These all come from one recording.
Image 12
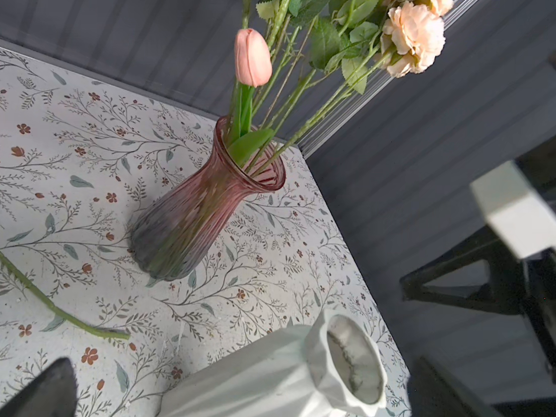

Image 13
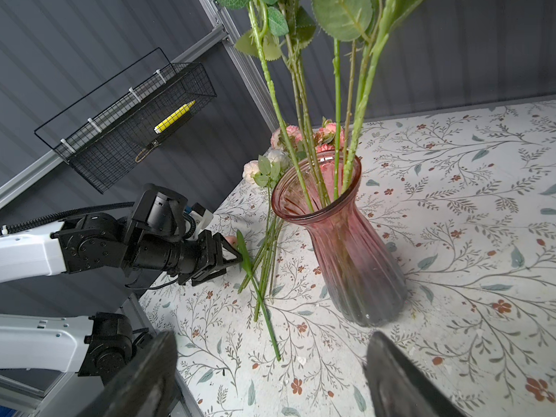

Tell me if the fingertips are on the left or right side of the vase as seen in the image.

left

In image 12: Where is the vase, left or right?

left

